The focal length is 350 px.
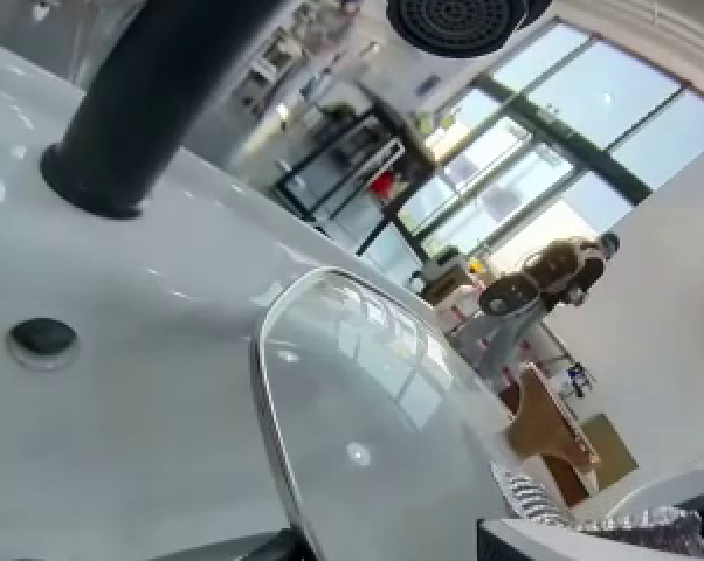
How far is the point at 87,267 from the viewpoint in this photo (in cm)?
10.4

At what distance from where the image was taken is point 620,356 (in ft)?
9.015

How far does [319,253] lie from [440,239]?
464.6cm

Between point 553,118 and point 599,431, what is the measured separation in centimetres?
402.2

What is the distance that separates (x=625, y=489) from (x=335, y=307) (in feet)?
12.222

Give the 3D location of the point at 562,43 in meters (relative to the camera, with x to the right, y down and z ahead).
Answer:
(3.102, -3.835, 4.585)

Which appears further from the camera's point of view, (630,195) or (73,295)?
(630,195)

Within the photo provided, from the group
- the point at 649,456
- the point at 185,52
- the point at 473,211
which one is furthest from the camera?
the point at 473,211

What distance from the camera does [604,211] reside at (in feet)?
11.555

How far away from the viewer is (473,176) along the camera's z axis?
4.742 meters

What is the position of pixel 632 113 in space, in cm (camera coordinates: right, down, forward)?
(346.1, -230.5, 363.6)

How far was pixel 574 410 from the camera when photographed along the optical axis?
2831 mm

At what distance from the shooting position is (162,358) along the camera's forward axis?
0.109 meters

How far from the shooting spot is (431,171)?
5.943 ft

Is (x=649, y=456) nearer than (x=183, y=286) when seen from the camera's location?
No

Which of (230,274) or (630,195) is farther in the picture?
(630,195)

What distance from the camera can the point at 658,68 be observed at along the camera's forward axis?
3581 mm

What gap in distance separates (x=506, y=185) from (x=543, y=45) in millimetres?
2728

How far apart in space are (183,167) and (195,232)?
49mm

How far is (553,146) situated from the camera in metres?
4.158

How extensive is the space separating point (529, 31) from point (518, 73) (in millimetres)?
900

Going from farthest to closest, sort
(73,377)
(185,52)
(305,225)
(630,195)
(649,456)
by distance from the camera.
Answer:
(630,195), (649,456), (305,225), (185,52), (73,377)

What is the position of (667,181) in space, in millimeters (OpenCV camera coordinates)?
(3285, -1218, 2955)
